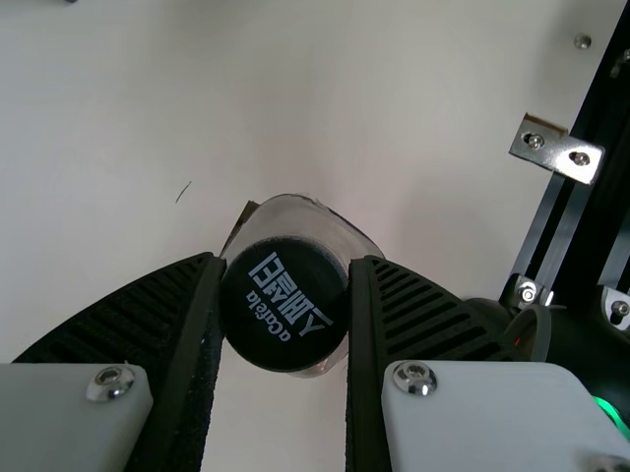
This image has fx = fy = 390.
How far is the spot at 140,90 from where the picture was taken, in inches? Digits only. 13.8
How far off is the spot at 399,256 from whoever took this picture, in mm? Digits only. 316
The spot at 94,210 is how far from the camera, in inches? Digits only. 13.4
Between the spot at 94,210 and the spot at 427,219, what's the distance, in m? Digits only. 0.290
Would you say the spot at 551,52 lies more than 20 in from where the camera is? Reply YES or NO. NO.
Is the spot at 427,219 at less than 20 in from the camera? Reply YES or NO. YES.
